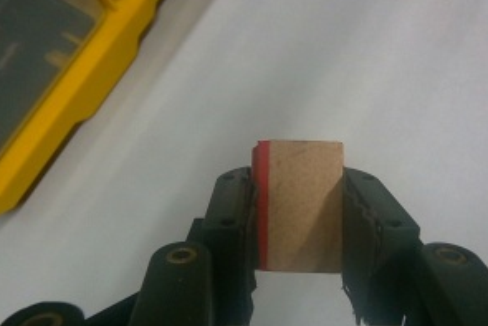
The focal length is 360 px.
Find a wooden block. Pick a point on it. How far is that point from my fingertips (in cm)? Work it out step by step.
Where the fingertips would meet: at (294, 207), depth ≈ 11.2 cm
Wooden block: at (296, 166), depth ≈ 8.9 cm
Forward = object depth - fingertip depth = 8.9 - 11.2 = -2.3 cm
Right of the fingertips ≈ -0.1 cm
Down from the fingertips ≈ -1.2 cm
Distance = √(forward² + right² + down²) = √((-2.3)² + (-0.1)² + (-1.2)²) = 2.6 cm
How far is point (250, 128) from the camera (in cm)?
20.3
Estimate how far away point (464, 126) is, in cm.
18.8
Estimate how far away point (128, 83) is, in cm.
22.0
